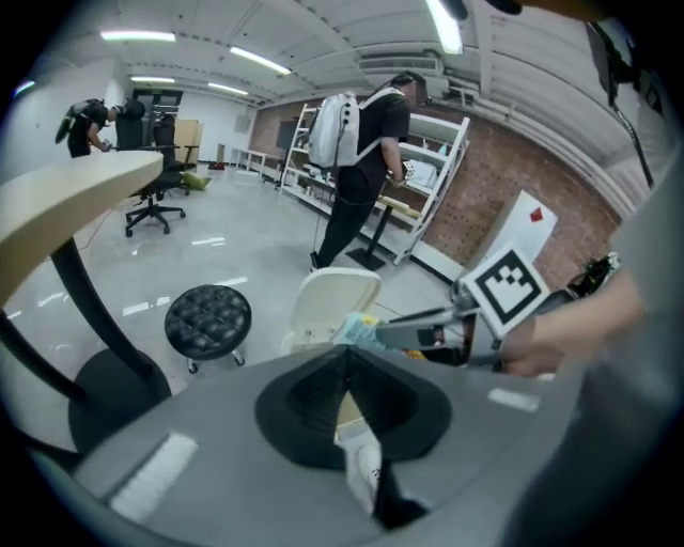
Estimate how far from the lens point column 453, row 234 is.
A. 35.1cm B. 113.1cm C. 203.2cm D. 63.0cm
C. 203.2cm
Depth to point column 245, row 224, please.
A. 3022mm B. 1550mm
B. 1550mm
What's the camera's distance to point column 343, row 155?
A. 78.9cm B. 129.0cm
A. 78.9cm
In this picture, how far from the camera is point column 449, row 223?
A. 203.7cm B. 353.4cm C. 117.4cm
A. 203.7cm
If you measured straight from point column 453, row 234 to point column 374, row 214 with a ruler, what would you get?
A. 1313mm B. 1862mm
A. 1313mm
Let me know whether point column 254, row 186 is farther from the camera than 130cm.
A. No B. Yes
B. Yes
